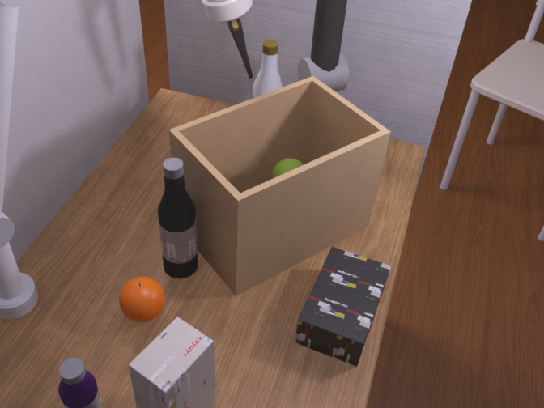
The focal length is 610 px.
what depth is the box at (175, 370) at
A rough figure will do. 73 centimetres
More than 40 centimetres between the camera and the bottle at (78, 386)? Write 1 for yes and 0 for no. 1
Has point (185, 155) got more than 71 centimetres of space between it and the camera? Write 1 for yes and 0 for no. 1
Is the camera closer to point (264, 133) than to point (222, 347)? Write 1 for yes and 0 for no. 0
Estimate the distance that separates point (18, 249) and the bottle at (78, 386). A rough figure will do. 46 centimetres
